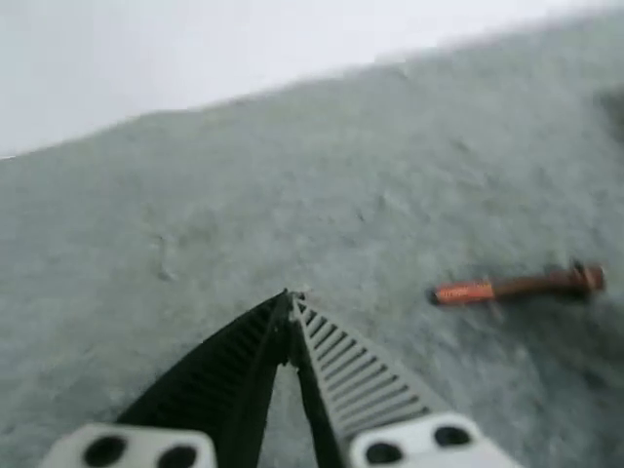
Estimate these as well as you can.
* **more remote of point (128, 25) and the bare copper bolt at (517, 288):** Point (128, 25)
* **depth to point (571, 103):** 315 millimeters
* **camera-to-point (421, 50) distance:** 418 millimeters
* **dist the bare copper bolt at (517, 288) to point (487, 104):** 180 millimeters
* **point (225, 184) z distance from camera:** 325 millimeters
* **point (555, 190) depth value:** 257 millimeters
* **point (193, 363) distance from viewpoint:** 99 millimeters
